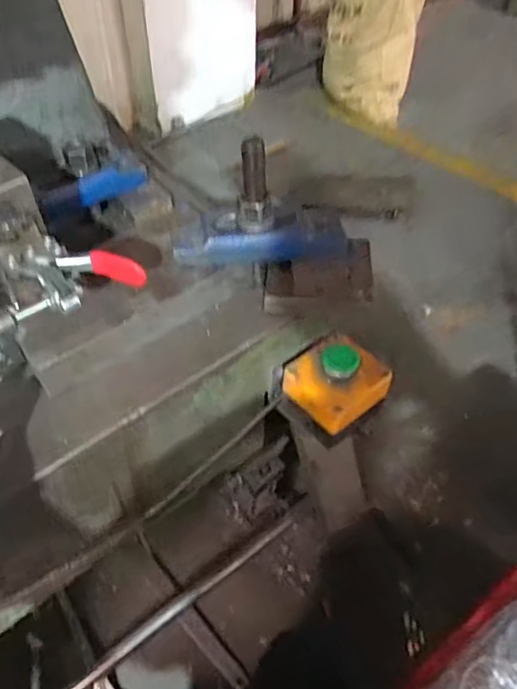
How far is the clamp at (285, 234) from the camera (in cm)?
48.1
